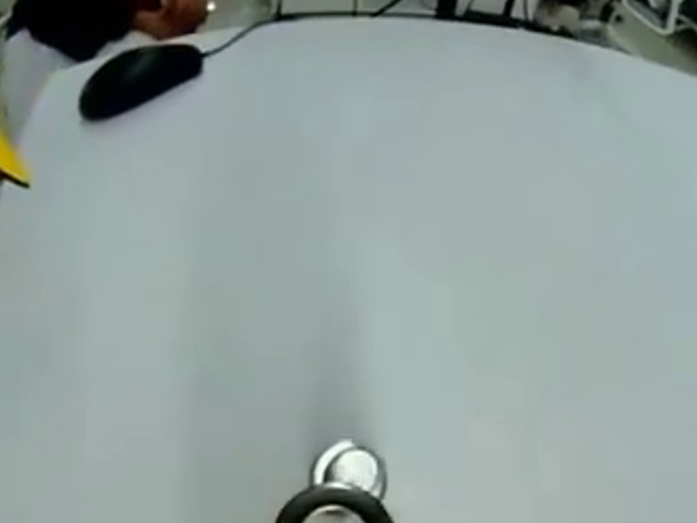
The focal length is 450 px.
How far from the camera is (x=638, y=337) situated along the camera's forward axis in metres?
0.246

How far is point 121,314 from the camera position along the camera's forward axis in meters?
0.233

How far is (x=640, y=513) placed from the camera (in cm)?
18.8

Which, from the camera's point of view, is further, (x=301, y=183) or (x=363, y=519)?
(x=301, y=183)

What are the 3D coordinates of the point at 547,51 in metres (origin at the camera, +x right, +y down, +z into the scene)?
(0.211, -0.233, 0.412)

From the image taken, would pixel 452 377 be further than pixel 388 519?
Yes

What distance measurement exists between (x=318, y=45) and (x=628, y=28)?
2.476 metres

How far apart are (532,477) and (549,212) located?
17.6 centimetres

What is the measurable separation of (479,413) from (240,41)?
0.368 metres

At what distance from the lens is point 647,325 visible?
0.252 meters

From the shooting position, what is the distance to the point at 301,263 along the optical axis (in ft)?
0.837

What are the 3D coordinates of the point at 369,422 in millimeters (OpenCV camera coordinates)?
(11, 78, 210)

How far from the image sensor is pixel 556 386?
22.6 centimetres

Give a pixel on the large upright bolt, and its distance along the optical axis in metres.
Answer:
[348, 464], 0.139 metres

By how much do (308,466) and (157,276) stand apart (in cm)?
13.9

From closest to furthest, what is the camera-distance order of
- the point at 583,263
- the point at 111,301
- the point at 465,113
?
the point at 111,301 → the point at 583,263 → the point at 465,113

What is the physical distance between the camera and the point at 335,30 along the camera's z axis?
15.40 inches

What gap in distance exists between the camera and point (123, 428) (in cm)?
19.9
